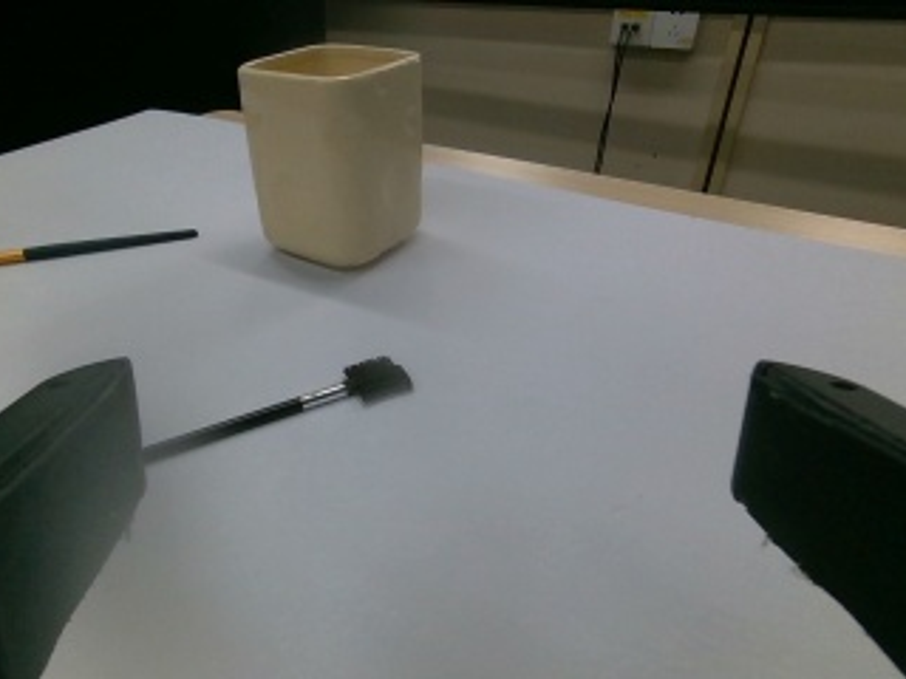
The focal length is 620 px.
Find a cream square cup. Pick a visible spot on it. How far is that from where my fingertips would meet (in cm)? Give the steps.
Where the fingertips would meet: at (429, 373), depth ≈ 11.2 cm
Cream square cup: at (332, 148), depth ≈ 31.8 cm
Forward = object depth − fingertip depth = 31.8 − 11.2 = 20.6 cm
Right of the fingertips ≈ -3.4 cm
Down from the fingertips ≈ -10.4 cm
Total distance = √(forward² + right² + down²) = √(20.6² + (-3.4)² + (-10.4)²) = 23.3 cm
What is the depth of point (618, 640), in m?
0.18
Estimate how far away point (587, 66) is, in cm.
140.0
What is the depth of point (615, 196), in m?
0.49
